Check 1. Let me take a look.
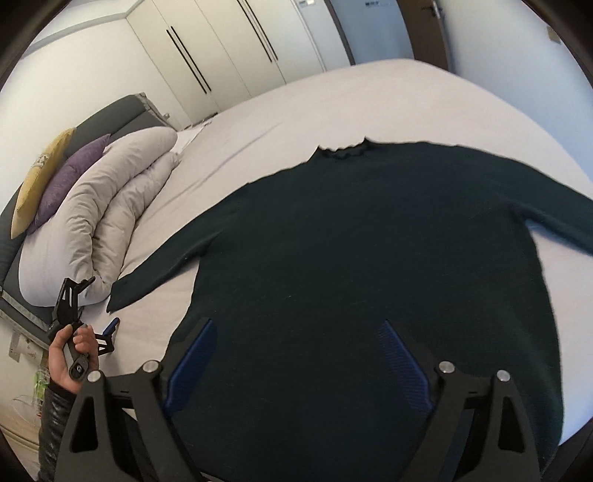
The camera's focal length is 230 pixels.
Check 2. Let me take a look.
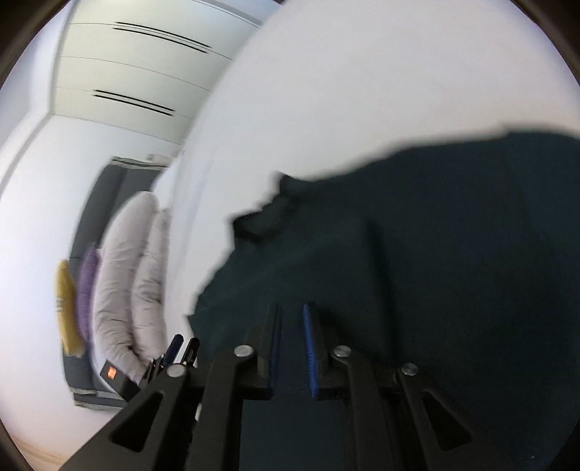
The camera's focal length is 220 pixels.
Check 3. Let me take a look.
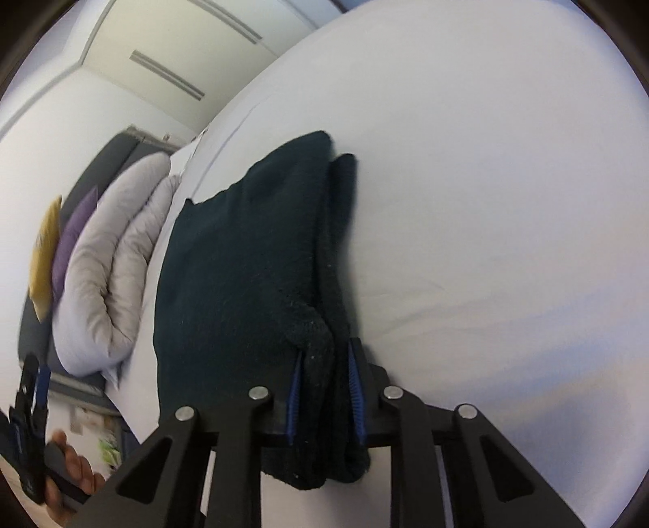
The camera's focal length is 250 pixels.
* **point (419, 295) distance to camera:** 11 cm
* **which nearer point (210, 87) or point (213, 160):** Point (213, 160)
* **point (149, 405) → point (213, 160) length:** 57 cm
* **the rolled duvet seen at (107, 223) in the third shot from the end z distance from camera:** 52 cm
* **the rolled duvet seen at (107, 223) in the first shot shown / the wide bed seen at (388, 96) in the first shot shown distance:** 94 cm
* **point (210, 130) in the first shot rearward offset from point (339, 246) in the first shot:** 83 cm
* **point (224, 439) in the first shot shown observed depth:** 16 cm
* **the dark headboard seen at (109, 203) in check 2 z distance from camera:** 127 cm
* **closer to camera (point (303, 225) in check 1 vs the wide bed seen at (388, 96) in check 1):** Point (303, 225) in check 1
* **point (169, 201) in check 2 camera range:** 108 cm
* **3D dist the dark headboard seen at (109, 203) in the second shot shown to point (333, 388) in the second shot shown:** 191 cm
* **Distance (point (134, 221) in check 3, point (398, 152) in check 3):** 89 cm
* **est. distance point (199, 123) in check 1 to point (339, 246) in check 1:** 240 cm
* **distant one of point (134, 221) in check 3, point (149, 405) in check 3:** Point (134, 221) in check 3
